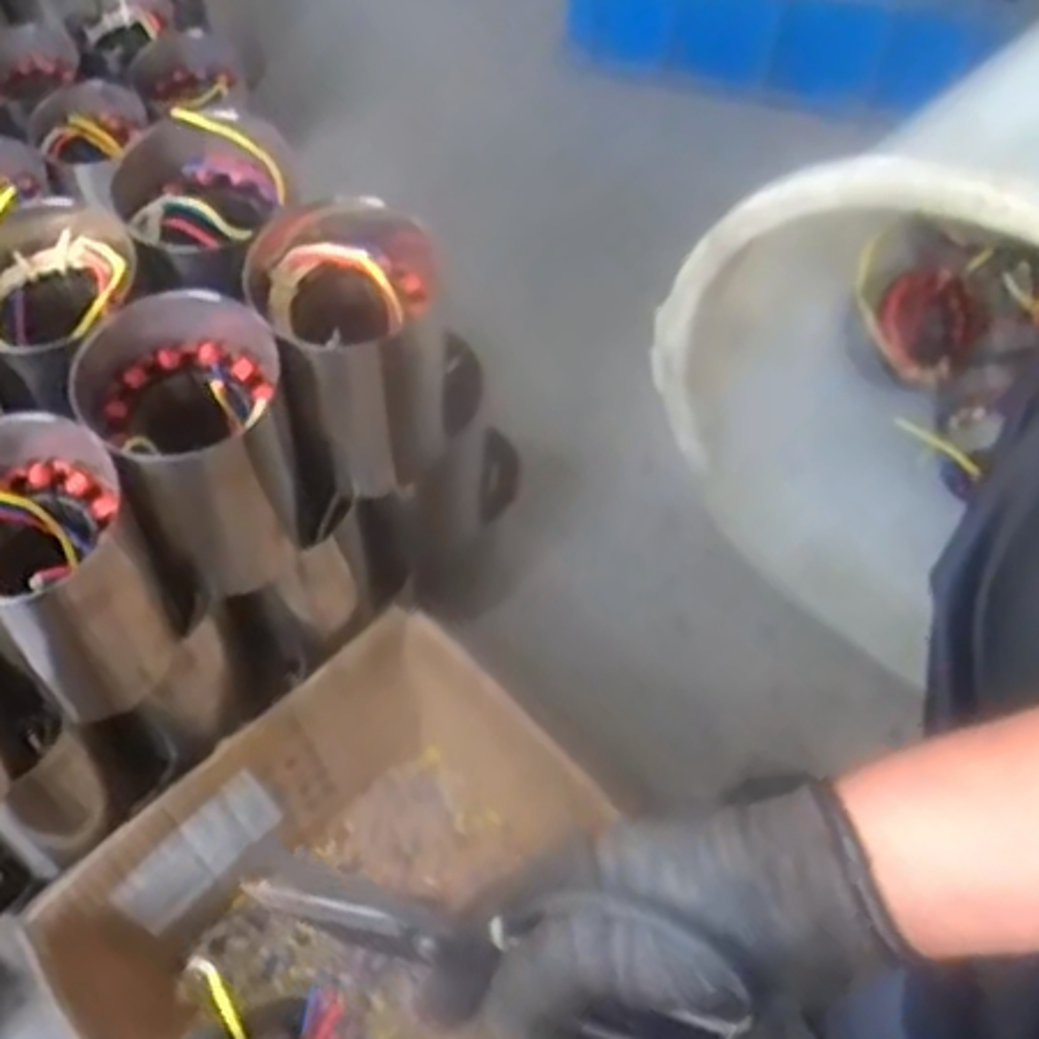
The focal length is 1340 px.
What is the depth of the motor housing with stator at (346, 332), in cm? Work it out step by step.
Opposite edges: (299, 207), (420, 482)
Physical size ≈ 15.6 cm
Size in the image = √((420 − 299)² + (482 − 207)²) = 300 px
Distance = focal length × physical size / size in the image = 1340 × 15.6 / 300 = 69.7 cm
